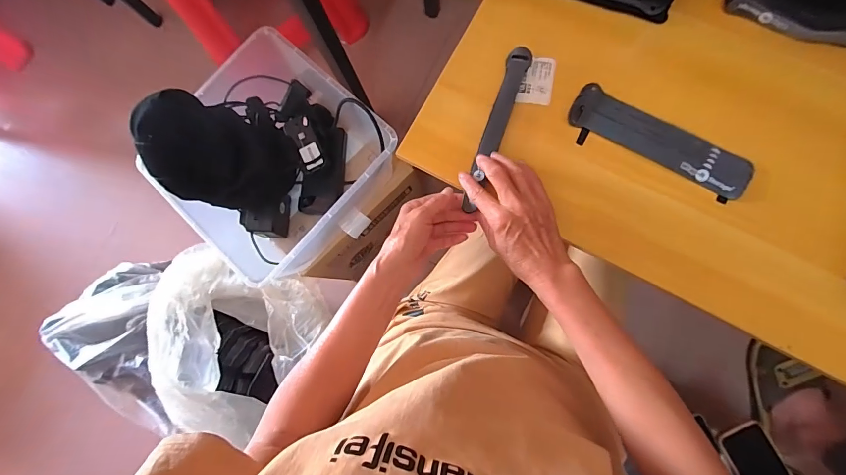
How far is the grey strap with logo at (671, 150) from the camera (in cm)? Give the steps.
Endpoints: (573, 101), (745, 188)
Real span ≈ 21.4 cm
Span in the image = √((745 - 573)² + (188 - 101)²) = 193 px
Focal length ≈ 380 px
Depth = focal length × real span / span in the image = 380 × 21.4 / 193 = 42.1 cm
